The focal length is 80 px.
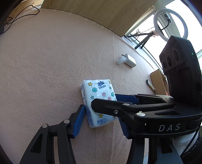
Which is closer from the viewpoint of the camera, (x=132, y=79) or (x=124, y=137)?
(x=124, y=137)

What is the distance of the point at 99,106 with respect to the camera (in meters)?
0.101

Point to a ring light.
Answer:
(170, 23)

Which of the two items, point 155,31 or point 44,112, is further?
point 155,31

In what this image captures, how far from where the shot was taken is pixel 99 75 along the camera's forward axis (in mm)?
173

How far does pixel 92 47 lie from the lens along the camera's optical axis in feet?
0.662

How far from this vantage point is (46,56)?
0.120 m

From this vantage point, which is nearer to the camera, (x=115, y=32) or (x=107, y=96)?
(x=107, y=96)

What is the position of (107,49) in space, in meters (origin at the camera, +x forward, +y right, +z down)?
(0.235, 0.019, -0.119)

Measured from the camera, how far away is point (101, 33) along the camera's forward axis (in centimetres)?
27.2

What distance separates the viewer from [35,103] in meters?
0.085

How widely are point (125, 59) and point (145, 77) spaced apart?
173mm

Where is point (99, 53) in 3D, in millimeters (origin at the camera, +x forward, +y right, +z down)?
(206, -5, -92)

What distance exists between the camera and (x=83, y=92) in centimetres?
11.7

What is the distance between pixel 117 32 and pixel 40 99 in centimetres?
46.4

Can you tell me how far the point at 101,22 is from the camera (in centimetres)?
31.2

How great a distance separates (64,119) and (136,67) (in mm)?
318

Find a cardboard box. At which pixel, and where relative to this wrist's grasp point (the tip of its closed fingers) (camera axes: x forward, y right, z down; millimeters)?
(159, 82), offset (184, 293, -55)

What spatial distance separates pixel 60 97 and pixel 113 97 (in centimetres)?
8.9
